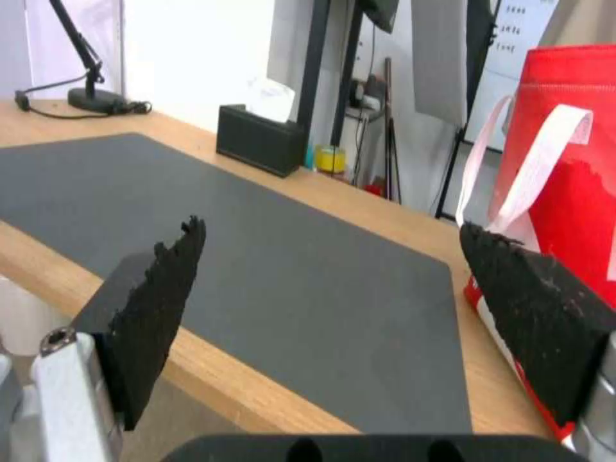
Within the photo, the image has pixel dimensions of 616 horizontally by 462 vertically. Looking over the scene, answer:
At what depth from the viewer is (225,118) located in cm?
78.2

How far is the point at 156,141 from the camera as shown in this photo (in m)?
0.767

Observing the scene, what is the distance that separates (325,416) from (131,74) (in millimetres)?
1122

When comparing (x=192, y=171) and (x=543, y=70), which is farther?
(x=192, y=171)

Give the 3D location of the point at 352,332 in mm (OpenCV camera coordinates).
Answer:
(54, 92, 393)

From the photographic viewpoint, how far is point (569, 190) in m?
0.280

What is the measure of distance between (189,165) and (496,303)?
688 millimetres

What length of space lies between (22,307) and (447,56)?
2.072 metres

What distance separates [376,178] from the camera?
131.62 inches

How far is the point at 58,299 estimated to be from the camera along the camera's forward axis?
0.344 metres

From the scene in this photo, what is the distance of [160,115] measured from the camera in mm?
972

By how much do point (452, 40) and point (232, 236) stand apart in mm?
1546

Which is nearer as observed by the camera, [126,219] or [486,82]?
[126,219]

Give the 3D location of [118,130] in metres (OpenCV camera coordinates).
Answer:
(-0.478, -0.196, 0.768)

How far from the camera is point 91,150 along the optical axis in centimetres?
63.7

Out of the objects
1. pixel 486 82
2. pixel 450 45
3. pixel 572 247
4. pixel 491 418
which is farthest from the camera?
pixel 486 82

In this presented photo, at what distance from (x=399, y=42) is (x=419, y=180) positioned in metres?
1.014

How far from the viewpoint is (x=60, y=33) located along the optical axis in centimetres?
106.7

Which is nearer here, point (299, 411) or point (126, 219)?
point (299, 411)

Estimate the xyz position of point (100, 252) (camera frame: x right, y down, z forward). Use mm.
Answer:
(-272, 17, 400)

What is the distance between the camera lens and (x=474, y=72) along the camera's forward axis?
5.447 feet

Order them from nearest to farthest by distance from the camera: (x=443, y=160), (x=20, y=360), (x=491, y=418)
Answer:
(x=491, y=418)
(x=20, y=360)
(x=443, y=160)

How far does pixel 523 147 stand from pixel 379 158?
3029 millimetres
